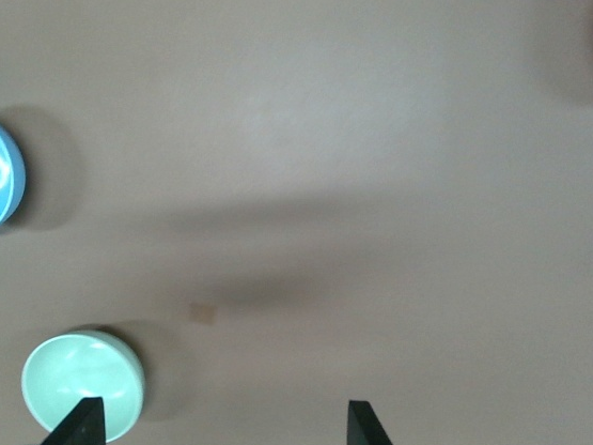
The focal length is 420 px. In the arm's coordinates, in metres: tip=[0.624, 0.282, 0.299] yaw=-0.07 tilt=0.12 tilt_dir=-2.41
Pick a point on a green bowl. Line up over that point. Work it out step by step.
Green bowl: at (83, 384)
Spot straight below the gripper: (267, 256)
Gap right in the picture ≈ -0.223 m
Gap up in the picture ≈ -0.155 m
Picture right, in the arm's axes = (cos(yaw), sin(yaw)) = (cos(-0.07), sin(-0.07)) = (0.998, -0.070)
Picture up, in the arm's axes = (-sin(yaw), cos(yaw)) = (0.070, 0.998)
Move = gap right × picture right + gap up × picture up = -0.223 × (0.998, -0.070) + (-0.155) × (0.070, 0.998) = (-0.233, -0.139) m
Target = tip + move = (0.624, 0.282) + (-0.233, -0.139) = (0.391, 0.143) m
Distance to move = √((-0.233)² + (-0.139)²) = 0.271 m
Lined up already (within 0.02 m)? 0.271 ≥ 0.02, so no
